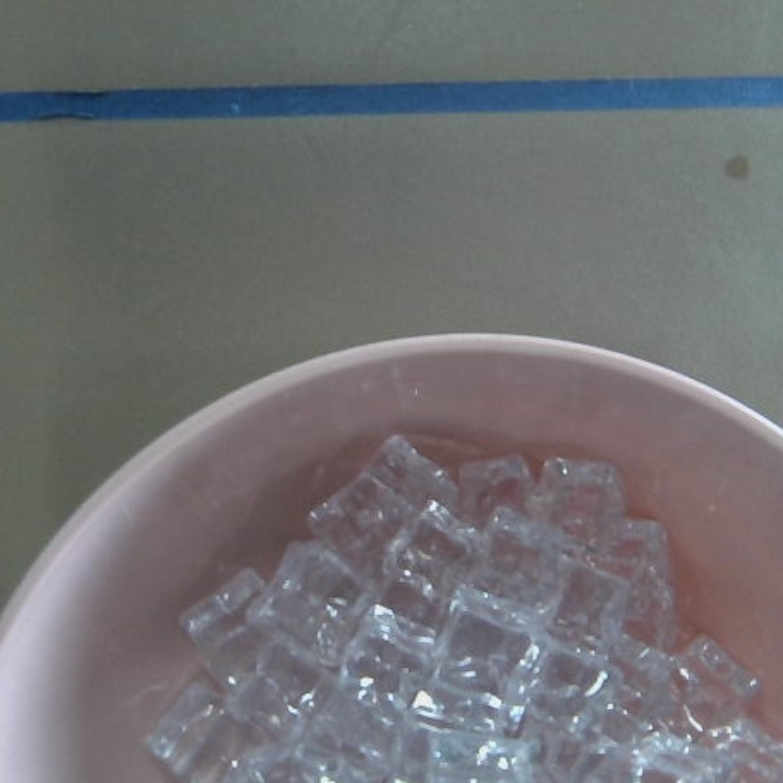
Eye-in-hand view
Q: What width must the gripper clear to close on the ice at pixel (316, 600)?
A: 2.4 cm.
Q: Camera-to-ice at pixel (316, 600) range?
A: 20.6 cm.
